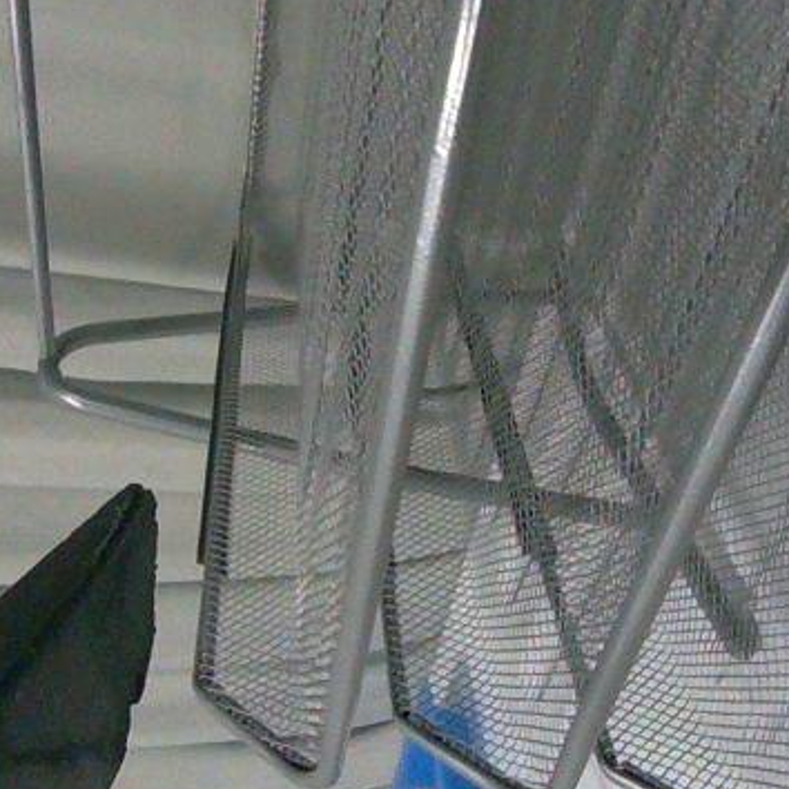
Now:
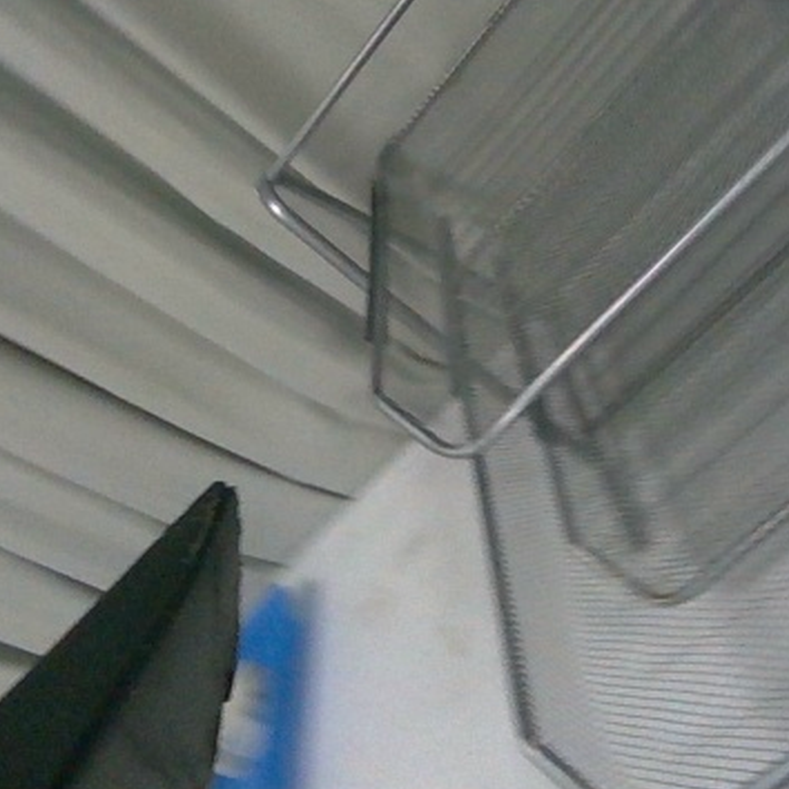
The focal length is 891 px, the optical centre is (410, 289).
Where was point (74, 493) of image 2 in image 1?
hidden
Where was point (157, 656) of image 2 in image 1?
on the gripper
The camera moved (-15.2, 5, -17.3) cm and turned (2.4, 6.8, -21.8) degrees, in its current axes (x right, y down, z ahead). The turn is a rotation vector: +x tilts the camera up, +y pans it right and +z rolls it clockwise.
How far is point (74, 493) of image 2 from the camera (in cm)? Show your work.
In image 1: hidden, so can't triangulate
Depth by eye ≈ 78.1 cm
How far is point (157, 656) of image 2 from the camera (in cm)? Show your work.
In image 1: it moves with the camera, so can't triangulate
Depth by eye ≈ 7.2 cm
